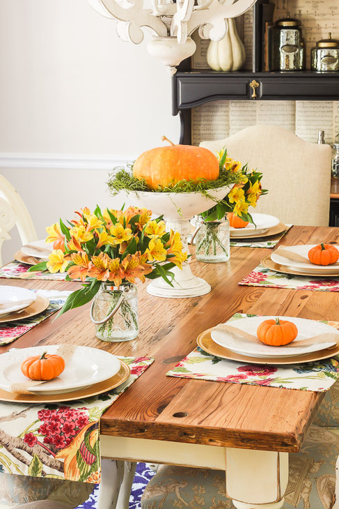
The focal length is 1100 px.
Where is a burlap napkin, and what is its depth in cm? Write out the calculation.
Position in the image: (24, 385)
Endpoints: (10, 392), (75, 344)
Span in pixels = √((75 - 10)² + (392 - 344)²) = 81 px
Real span ≈ 18.5 cm
Distance from the camera = focal length · real span / span in pixels = 1100 · 18.5 / 81 = 251.2 cm
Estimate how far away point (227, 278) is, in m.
3.262
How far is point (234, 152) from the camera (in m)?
4.476
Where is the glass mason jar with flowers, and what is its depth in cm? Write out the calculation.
Position in the image: (113, 263)
Endpoints: (58, 315), (150, 210)
Span in pixels = √((150 - 58)² + (315 - 210)²) = 140 px
Real span ≈ 33.8 cm
Distance from the camera = focal length · real span / span in pixels = 1100 · 33.8 / 140 = 265.6 cm
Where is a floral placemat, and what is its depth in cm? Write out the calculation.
Position in the image: (260, 240)
Endpoints: (230, 245), (292, 225)
Span in pixels = √((292 - 230)² + (245 - 225)²) = 65 px
Real span ≈ 22.1 cm
Distance from the camera = focal length · real span / span in pixels = 1100 · 22.1 / 65 = 374.0 cm
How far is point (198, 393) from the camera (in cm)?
240.1
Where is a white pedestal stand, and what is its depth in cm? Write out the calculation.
Position in the image: (180, 276)
Endpoints: (179, 298), (180, 219)
Span in pixels = √((180 - 179)² + (298 - 219)²) = 79 px
Real span ≈ 22.2 cm
Distance from the camera = focal length · real span / span in pixels = 1100 · 22.2 / 79 = 309.1 cm
